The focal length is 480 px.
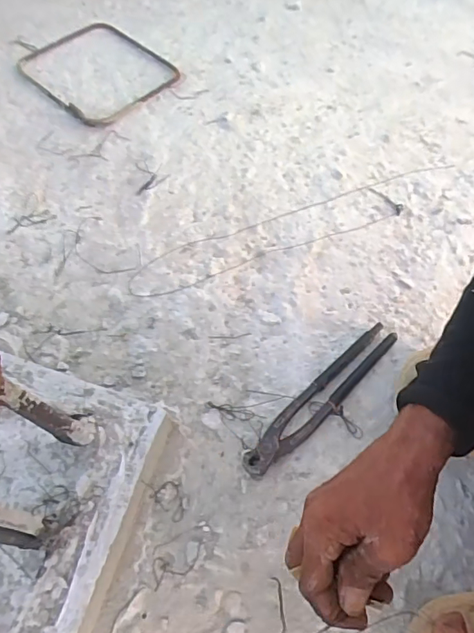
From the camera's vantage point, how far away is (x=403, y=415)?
343 mm

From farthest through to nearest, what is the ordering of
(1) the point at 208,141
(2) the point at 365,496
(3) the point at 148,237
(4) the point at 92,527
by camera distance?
1. (1) the point at 208,141
2. (3) the point at 148,237
3. (4) the point at 92,527
4. (2) the point at 365,496

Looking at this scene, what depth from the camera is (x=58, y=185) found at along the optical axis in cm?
68.8

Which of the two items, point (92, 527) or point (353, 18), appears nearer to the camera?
point (92, 527)

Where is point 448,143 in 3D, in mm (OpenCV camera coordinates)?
(311, -253, 704)

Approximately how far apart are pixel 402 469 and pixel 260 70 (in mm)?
694

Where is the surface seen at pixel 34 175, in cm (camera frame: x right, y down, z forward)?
(-29.5, -20.5, 70.1)

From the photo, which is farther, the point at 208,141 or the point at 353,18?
the point at 353,18

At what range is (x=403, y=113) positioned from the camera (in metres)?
0.73

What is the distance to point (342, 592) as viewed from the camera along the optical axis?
1.106 feet

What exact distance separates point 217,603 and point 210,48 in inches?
32.42

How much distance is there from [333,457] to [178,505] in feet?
0.54

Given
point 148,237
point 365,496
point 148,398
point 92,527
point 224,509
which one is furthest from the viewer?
point 148,237

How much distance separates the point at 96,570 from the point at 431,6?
3.333ft

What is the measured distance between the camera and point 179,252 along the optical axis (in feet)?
2.03

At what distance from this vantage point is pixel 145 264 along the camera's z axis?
0.61 m

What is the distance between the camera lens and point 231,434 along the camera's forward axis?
20.15 inches

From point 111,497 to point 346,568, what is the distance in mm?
208

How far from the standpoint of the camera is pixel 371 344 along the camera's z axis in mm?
552

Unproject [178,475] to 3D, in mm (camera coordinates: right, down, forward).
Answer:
(-60, 163, 494)

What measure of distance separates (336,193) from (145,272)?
0.28 meters

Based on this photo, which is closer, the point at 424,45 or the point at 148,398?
the point at 148,398

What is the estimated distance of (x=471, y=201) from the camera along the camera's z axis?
2.165 feet
